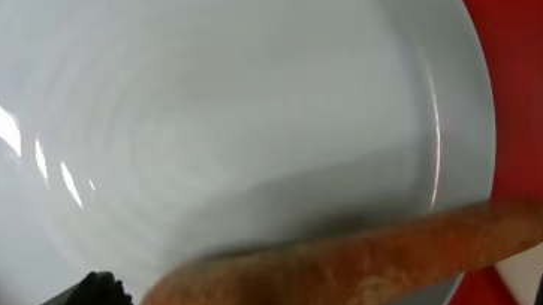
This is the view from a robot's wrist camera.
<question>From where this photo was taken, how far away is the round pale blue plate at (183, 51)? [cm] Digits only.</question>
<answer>15.8</answer>
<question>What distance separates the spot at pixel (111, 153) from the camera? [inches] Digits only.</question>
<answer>6.3</answer>
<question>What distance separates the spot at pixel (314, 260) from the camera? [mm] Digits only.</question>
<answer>136</answer>
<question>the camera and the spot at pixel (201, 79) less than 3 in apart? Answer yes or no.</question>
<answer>No</answer>
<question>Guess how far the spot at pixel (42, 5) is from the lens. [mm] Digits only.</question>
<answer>154</answer>
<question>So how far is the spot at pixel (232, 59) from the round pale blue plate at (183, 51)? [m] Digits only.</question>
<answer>0.016</answer>
